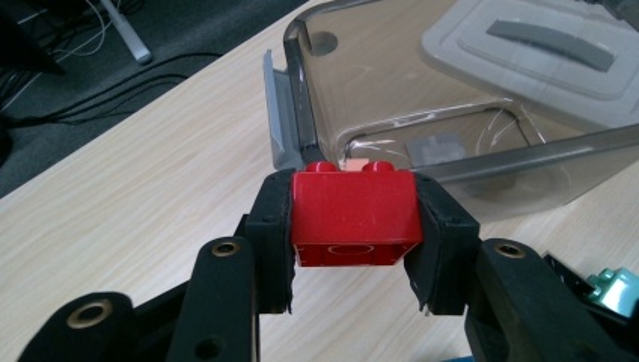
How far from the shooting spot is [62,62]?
154.8 cm

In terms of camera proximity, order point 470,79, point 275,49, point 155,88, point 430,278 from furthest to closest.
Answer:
point 155,88 > point 275,49 > point 470,79 > point 430,278

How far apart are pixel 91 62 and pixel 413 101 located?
5.641 feet

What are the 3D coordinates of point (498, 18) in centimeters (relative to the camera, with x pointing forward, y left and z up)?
(38.2, -21.1, 19.1)

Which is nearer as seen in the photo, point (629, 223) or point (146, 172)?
point (629, 223)

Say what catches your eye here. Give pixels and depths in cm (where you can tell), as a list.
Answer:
- clear plastic bin [421, 113]
- red two-stud brick [354, 217]: 8.5 cm

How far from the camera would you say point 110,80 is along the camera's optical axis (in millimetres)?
1432

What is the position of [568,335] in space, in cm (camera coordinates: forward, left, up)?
(4.9, -3.8, -2.3)

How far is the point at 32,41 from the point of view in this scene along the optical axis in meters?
1.20

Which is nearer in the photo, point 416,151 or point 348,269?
point 348,269

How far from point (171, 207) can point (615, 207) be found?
39.4 cm

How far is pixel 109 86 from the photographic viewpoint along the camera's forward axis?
1.41m

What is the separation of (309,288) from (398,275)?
0.237 feet

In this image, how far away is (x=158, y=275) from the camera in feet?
0.94

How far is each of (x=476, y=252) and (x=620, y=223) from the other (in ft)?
0.91

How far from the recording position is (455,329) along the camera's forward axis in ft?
0.78

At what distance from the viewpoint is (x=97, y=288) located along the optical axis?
0.29m

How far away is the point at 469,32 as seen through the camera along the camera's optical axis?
0.38m
